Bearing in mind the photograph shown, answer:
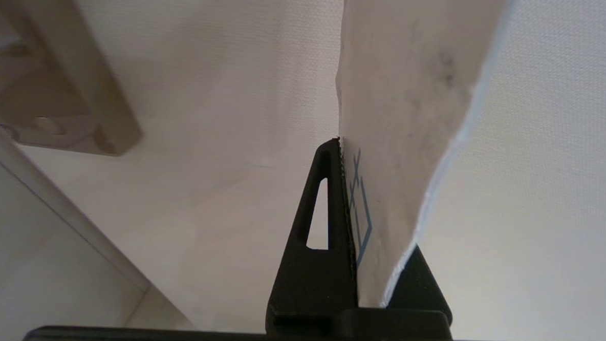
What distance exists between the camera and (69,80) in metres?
0.16

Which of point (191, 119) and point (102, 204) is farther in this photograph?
point (102, 204)

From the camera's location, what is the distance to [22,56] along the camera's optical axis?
0.501ft

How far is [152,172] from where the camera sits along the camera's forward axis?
0.25 m

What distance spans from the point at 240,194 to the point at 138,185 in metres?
0.09

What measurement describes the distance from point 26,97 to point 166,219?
6.11 inches

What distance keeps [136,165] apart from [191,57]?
0.383 feet

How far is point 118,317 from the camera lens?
0.86m

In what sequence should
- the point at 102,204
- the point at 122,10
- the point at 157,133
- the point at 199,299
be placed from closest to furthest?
the point at 122,10 < the point at 157,133 < the point at 102,204 < the point at 199,299

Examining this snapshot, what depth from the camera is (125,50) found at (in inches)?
6.55

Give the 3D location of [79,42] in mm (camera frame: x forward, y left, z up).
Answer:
(157, 106, 61)

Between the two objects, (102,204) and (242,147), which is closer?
(242,147)

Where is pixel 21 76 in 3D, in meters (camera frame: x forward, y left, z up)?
(0.163, 0.137, 0.046)

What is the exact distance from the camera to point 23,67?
15.8cm

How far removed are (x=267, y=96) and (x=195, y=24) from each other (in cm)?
4.7

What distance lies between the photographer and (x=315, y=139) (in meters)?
0.19

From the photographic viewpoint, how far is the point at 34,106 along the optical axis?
17.9 cm

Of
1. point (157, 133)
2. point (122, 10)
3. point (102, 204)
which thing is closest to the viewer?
point (122, 10)

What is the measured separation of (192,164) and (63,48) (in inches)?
3.86

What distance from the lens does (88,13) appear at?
0.510 ft

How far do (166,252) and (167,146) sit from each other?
0.631 feet

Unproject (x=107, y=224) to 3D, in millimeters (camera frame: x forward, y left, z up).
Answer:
(329, 193, -53)

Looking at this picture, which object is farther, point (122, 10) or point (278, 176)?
point (278, 176)
